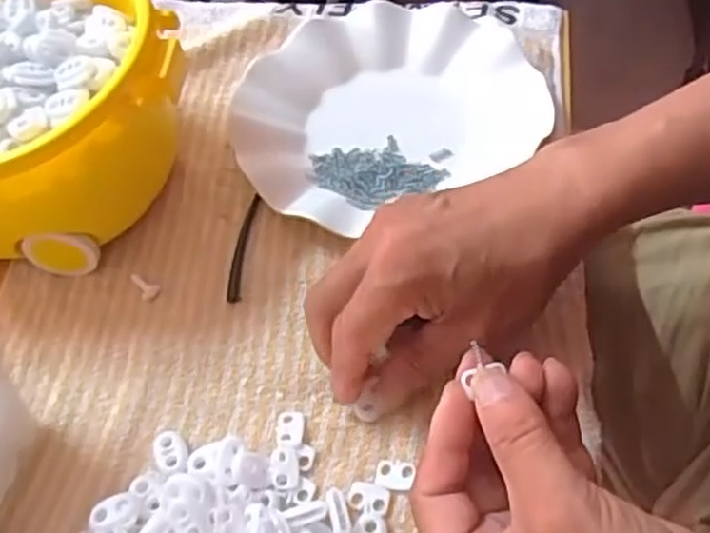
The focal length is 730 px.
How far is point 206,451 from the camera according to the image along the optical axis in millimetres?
349

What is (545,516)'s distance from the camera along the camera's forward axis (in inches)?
9.40

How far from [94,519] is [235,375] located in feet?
0.30

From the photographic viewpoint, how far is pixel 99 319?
40.1 centimetres

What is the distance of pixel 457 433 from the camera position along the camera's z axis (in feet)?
0.91

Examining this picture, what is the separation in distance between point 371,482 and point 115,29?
0.27 meters

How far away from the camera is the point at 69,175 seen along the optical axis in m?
0.36

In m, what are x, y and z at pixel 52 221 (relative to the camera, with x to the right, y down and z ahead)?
(-0.157, -0.024, 0.380)

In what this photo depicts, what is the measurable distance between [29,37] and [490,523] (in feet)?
1.11

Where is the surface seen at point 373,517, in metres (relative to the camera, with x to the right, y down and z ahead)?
(0.008, 0.109, 0.325)

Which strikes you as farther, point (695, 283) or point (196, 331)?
point (695, 283)

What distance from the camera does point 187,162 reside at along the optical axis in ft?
1.48

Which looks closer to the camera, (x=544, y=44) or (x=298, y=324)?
(x=298, y=324)

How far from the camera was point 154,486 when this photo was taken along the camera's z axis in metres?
0.34

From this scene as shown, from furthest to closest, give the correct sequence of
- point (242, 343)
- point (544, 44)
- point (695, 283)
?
point (544, 44) > point (695, 283) > point (242, 343)

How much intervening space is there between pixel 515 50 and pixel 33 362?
33.4 centimetres

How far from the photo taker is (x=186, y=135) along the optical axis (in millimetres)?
466

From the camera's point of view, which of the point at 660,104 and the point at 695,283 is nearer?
the point at 660,104

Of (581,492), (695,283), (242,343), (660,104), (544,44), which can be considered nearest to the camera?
(581,492)

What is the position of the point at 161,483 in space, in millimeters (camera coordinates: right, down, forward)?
(-89, 98, 339)

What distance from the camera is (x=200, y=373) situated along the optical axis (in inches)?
14.84

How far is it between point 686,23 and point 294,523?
1228 mm

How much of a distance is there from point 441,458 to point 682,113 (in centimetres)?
19.2
